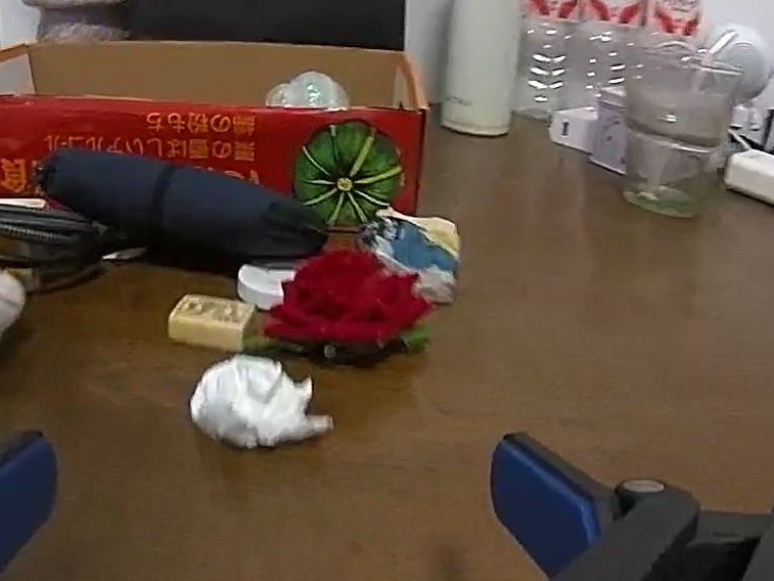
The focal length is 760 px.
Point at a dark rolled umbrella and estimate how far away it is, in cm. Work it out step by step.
Pixel: (174, 200)
Opposite edges: (38, 184), (322, 245)
Size in the image = sqrt((322 - 38)^2 + (245 - 184)^2) = 290 px
Physical size: about 13.9 cm
Depth = focal length * physical size / size in the image = 760 * 13.9 / 290 = 36.4 cm
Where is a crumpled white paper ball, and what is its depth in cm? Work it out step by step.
Pixel: (256, 400)
Opposite edges: (189, 401), (311, 401)
Size in the image = 311 - 189 = 122 px
Physical size: about 4.1 cm
Depth = focal length * physical size / size in the image = 760 * 4.1 / 122 = 25.5 cm
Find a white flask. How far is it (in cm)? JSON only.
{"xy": [486, 6], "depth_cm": 60.0}
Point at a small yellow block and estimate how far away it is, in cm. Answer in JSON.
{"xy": [210, 320], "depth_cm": 29.8}
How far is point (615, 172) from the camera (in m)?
0.56
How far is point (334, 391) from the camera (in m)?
0.28
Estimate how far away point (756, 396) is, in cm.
27.2
